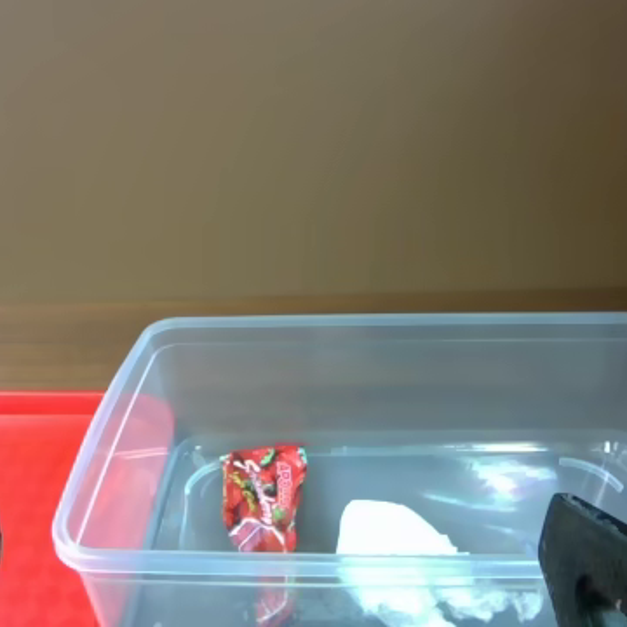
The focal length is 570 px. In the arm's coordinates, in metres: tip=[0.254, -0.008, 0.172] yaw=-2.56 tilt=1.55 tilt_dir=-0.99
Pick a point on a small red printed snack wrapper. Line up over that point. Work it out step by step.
Small red printed snack wrapper: pixel (262, 497)
Going straight down, the gripper lands: below the image
Offset right in the image ≈ -0.009 m
Offset up in the image ≈ 0.184 m
Image right, in the arm's axes = (cos(yaw), sin(yaw)) = (cos(-2.56), sin(-2.56)) = (-0.836, -0.549)
Image up, in the arm's axes = (-sin(yaw), cos(yaw)) = (0.549, -0.836)
Move = offset right × image right + offset up × image up = -0.009 × (-0.836, -0.549) + 0.184 × (0.549, -0.836) = (0.109, -0.149) m
Goal = tip + move = (0.254, -0.008) + (0.109, -0.149) = (0.363, -0.157) m
Length of the move = √(0.109² + (-0.149)²) = 0.185 m
Lined up before the move (within 0.02 m)? 0.185 ≥ 0.02, so no
